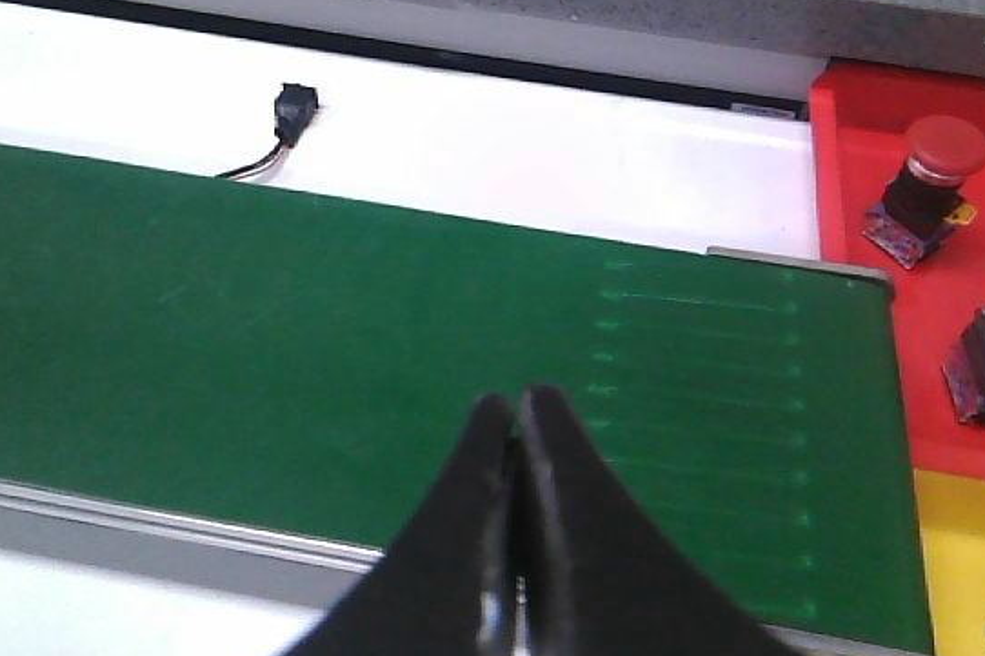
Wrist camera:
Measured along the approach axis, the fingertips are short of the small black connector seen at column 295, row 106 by 0.41 metres.
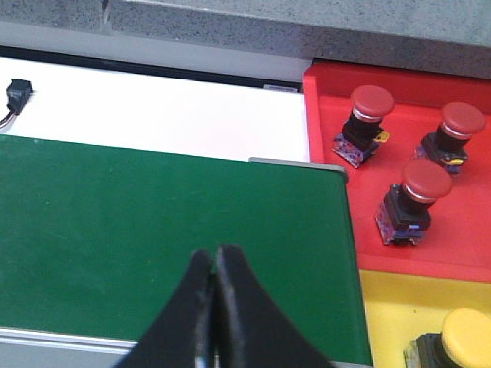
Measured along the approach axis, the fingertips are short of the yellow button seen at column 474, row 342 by 0.13 metres.
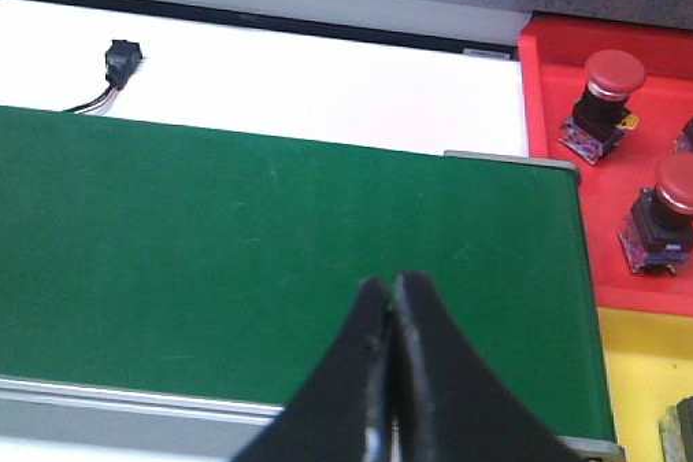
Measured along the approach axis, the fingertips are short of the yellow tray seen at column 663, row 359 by 0.22 metres.
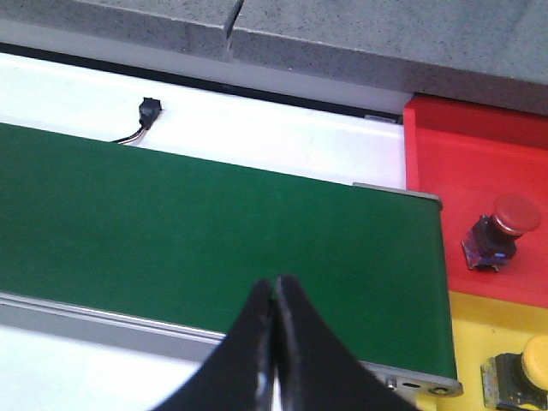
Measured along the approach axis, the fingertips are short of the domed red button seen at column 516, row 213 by 0.23 metres.
